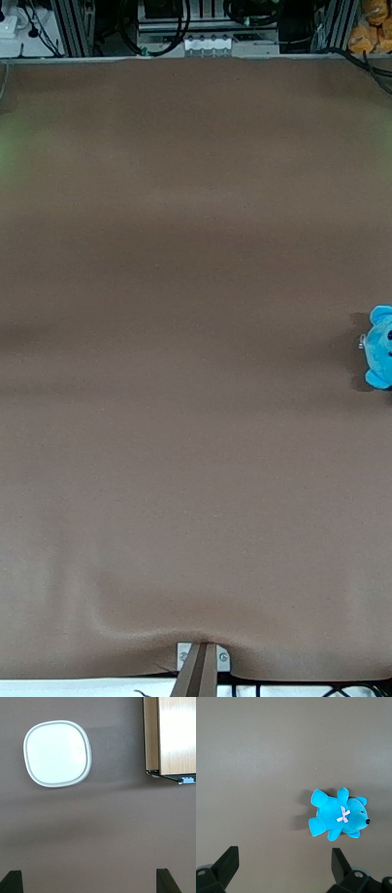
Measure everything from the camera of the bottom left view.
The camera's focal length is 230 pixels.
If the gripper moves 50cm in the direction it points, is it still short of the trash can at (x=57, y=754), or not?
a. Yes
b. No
b.

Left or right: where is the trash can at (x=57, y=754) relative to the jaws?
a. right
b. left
b.

